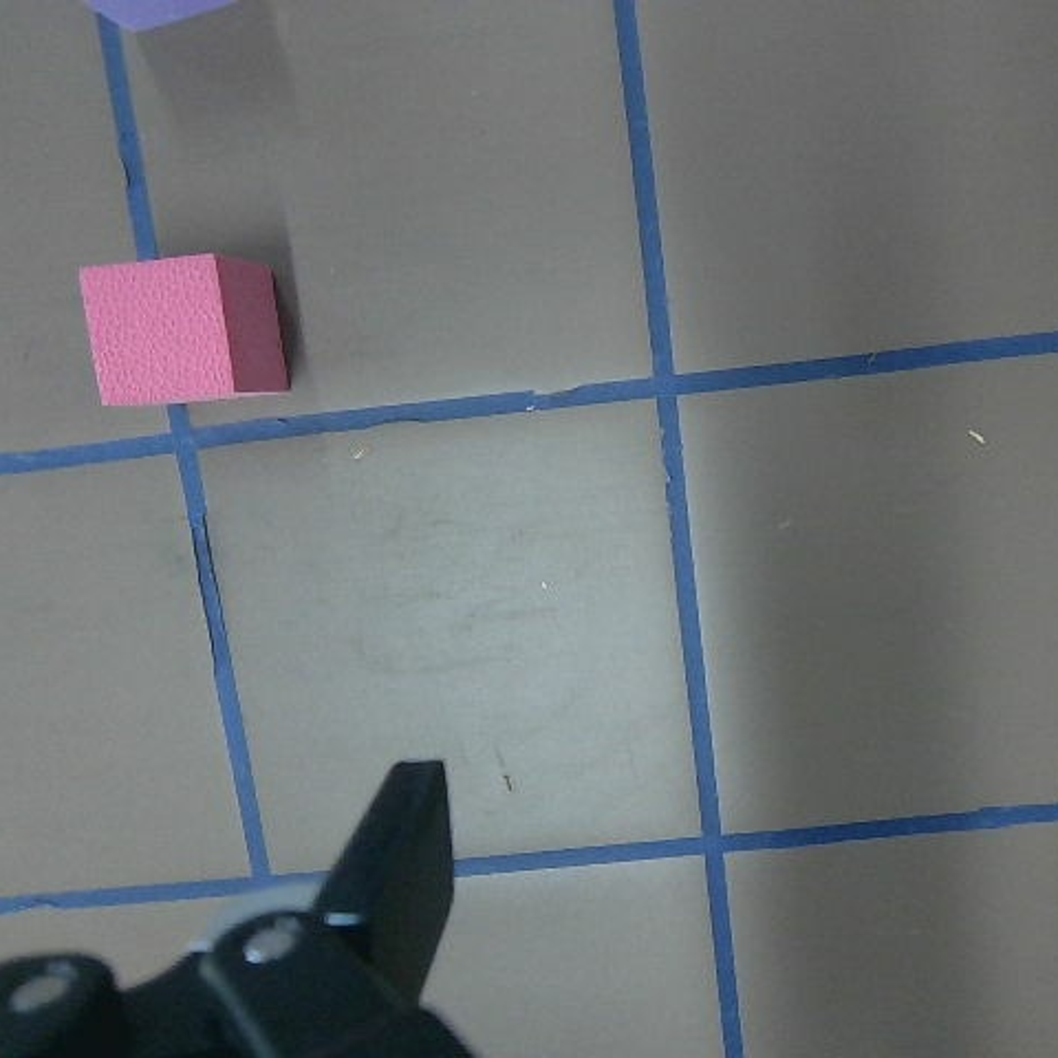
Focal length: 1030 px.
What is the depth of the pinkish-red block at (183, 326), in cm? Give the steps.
True size: about 6.0 cm
Edges: (176, 259), (191, 399)
Apparent size = sqrt((191 - 176)^2 + (399 - 259)^2) = 141 px
Distance = focal length * true size / apparent size = 1030 * 6.0 / 141 = 43.8 cm
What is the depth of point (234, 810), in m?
0.545
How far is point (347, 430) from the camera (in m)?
0.509
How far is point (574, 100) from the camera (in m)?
0.479
